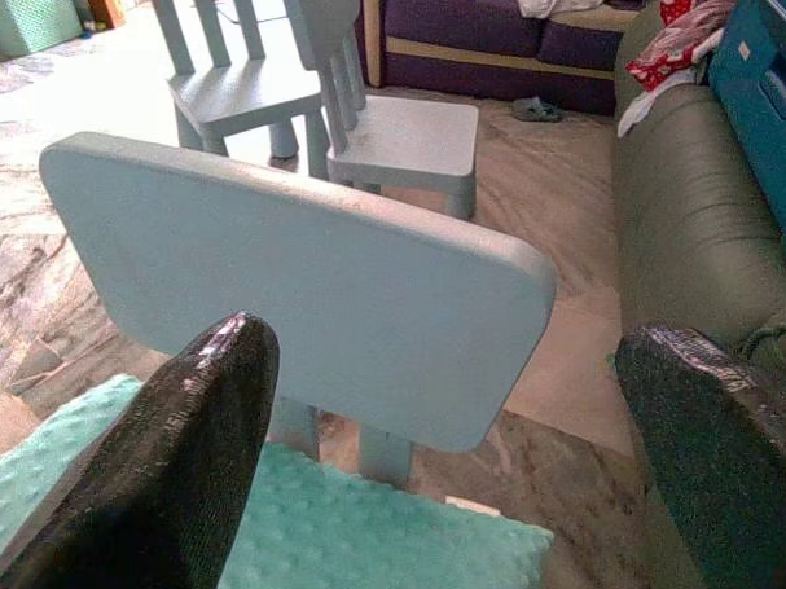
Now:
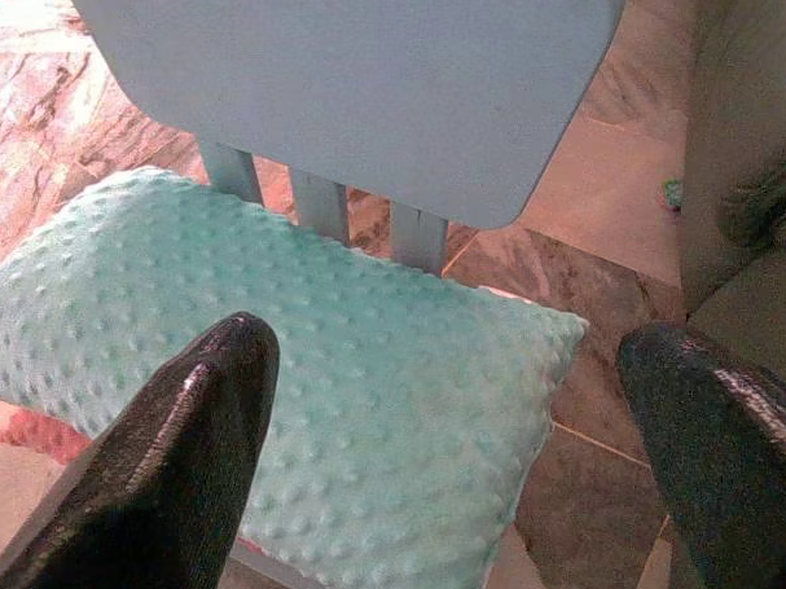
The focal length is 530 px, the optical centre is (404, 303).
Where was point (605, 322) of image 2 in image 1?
[568, 497]
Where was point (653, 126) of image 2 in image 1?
[591, 302]
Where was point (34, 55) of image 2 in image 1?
[12, 236]
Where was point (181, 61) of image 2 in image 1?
[172, 303]
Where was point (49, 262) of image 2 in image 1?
[14, 496]
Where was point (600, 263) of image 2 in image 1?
[557, 435]
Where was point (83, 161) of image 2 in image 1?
[46, 338]
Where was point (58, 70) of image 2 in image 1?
[34, 250]
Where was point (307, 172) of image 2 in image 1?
[282, 394]
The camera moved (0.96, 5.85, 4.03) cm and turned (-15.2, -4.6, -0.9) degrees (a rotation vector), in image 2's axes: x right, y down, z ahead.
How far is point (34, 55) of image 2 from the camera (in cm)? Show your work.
Same point in image 1: (12, 236)
Lens distortion: small
Without the rotation = (12, 236) rotated by (15.2, 4.6, 0.9) degrees = (52, 87)
Shift in y = 87 - 55 = 32 px
Pixels from centre = 87 - 303 = -216 px
Depth = (focal length * move down - pixels from centre * move ahead) / shift = (530 * 5.85 - (-216) * 4.03) / 32 = (3100.5 - (-870.48)) / 32 = 3970.98 / 32 = 124.1 cm
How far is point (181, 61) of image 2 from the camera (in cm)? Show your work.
Same point in image 1: (172, 303)
Lens distortion: small
Without the rotation = (172, 303) rotated by (15.2, 4.6, 0.9) degrees = (215, 158)
Shift in y = 158 - 61 = 97 px
Pixels from centre = 158 - 303 = -145 px
Depth = (focal length * move down - pixels from centre * move ahead) / shift = (530 * 5.85 - (-145) * 4.03) / 97 = (3100.5 - (-584.35)) / 97 = 3684.85 / 97 = 38.0 cm
